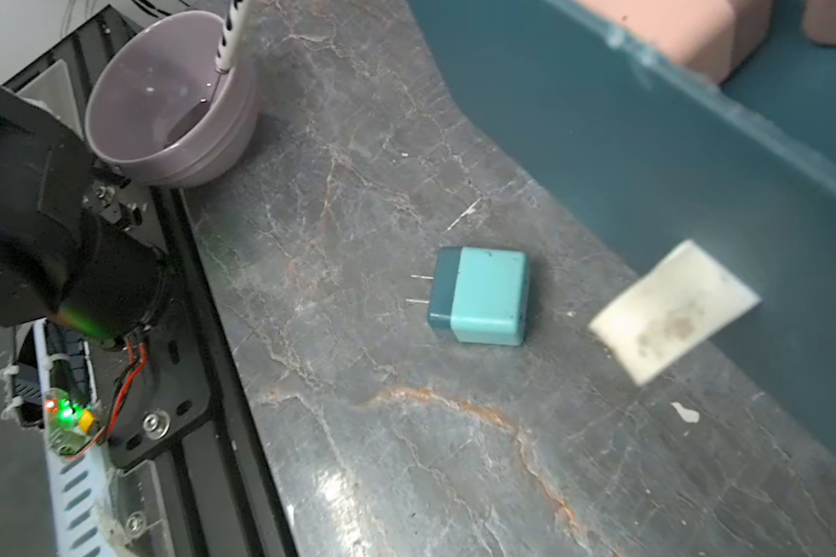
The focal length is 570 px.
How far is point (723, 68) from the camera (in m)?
0.134
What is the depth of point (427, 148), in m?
0.355
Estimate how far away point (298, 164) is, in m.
0.385
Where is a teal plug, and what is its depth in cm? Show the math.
Pixel: (479, 279)
Edge pixels: (431, 292), (526, 299)
Size in pixels = √((526 − 431)² + (299 − 292)²) = 95 px
Actual size ≈ 4.6 cm
Depth = focal length × actual size / size in pixels = 570 × 4.6 / 95 = 27.6 cm
